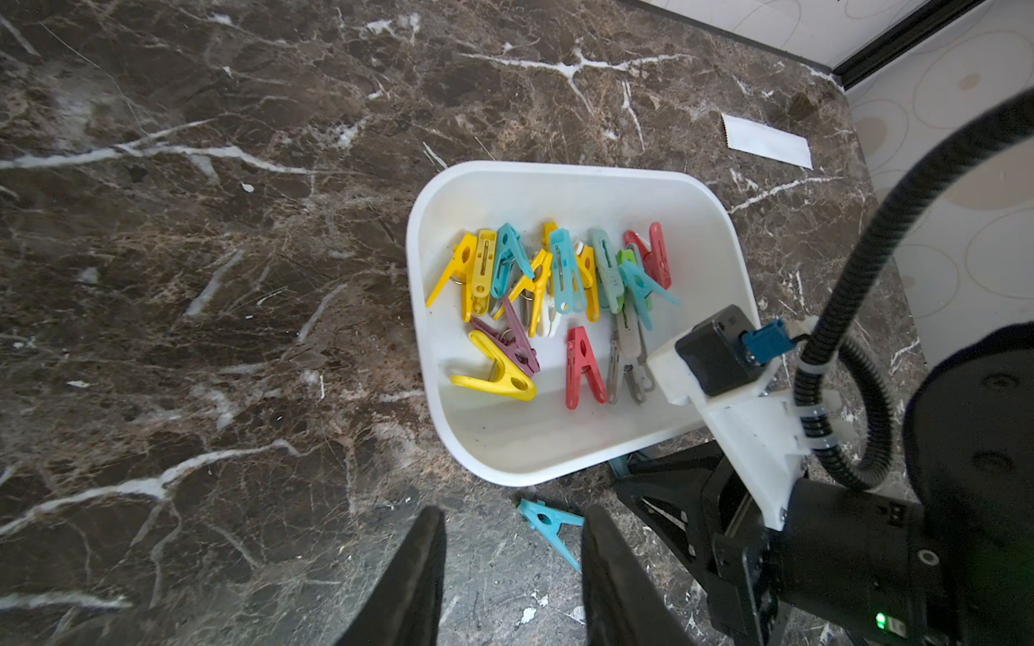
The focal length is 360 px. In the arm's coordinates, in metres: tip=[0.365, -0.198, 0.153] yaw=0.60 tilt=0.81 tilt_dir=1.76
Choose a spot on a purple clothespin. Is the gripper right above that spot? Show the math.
Purple clothespin: at (518, 348)
Spot straight below the gripper: (423, 469)
Error right in the picture ≈ 0.058 m
Error up in the picture ≈ 0.072 m
Picture right, in the arm's axes = (cos(yaw), sin(yaw)) = (cos(0.60), sin(0.60)) = (0.825, 0.565)
Picture up, in the arm's axes = (-sin(yaw), cos(yaw)) = (-0.565, 0.825)
Move = error right × picture right + error up × picture up = 0.058 × (0.825, 0.565) + 0.072 × (-0.565, 0.825) = (0.007, 0.092) m
Goal = tip + move = (0.365, -0.198) + (0.007, 0.092) = (0.372, -0.106) m
Length of the move = √(0.007² + 0.092²) = 0.092 m
Lined up (within 0.02 m)? 0.092 ≥ 0.02, so no
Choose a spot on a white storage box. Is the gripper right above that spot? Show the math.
White storage box: at (511, 196)
Spot straight below the gripper: (423, 469)
Error right in the picture ≈ 0.040 m
Error up in the picture ≈ 0.157 m
Picture right, in the arm's axes = (cos(yaw), sin(yaw)) = (cos(0.60), sin(0.60)) = (0.825, 0.565)
Picture up, in the arm's axes = (-sin(yaw), cos(yaw)) = (-0.565, 0.825)
Move = error right × picture right + error up × picture up = 0.040 × (0.825, 0.565) + 0.157 × (-0.565, 0.825) = (-0.056, 0.152) m
Goal = tip + move = (0.365, -0.198) + (-0.056, 0.152) = (0.309, -0.046) m
Length of the move = √((-0.056)² + 0.152²) = 0.162 m
Lined up (within 0.02 m)? 0.162 ≥ 0.02, so no
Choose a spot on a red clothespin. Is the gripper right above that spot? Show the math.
Red clothespin: at (579, 351)
Spot straight below the gripper: (423, 469)
Error right in the picture ≈ 0.105 m
Error up in the picture ≈ 0.072 m
Picture right, in the arm's axes = (cos(yaw), sin(yaw)) = (cos(0.60), sin(0.60)) = (0.825, 0.565)
Picture up, in the arm's axes = (-sin(yaw), cos(yaw)) = (-0.565, 0.825)
Move = error right × picture right + error up × picture up = 0.105 × (0.825, 0.565) + 0.072 × (-0.565, 0.825) = (0.046, 0.119) m
Goal = tip + move = (0.365, -0.198) + (0.046, 0.119) = (0.411, -0.079) m
Length of the move = √(0.046² + 0.119²) = 0.128 m
Lined up (within 0.02 m)? 0.128 ≥ 0.02, so no
